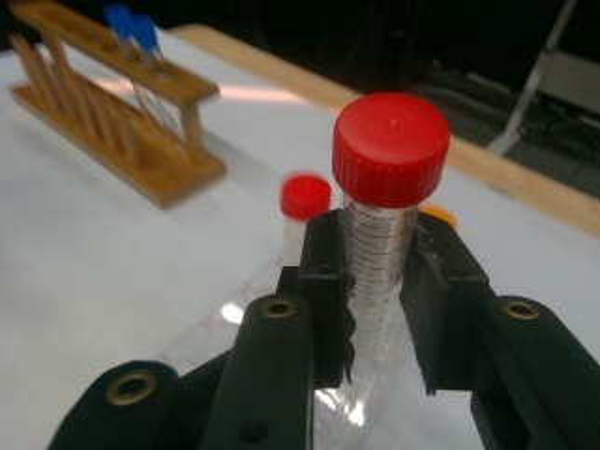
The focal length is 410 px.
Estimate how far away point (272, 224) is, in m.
0.33
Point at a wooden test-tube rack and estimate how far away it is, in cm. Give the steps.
Position in the image: (160, 160)
Opposite edges: (19, 55), (224, 165)
Size in the image = √((224 − 19)² + (165 − 55)²) = 233 px
Actual size ≈ 21.1 cm
Depth = focal length × actual size ÷ size in the image = 410 × 21.1 ÷ 233 = 37.1 cm
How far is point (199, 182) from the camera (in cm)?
34.1
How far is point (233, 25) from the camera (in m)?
1.49
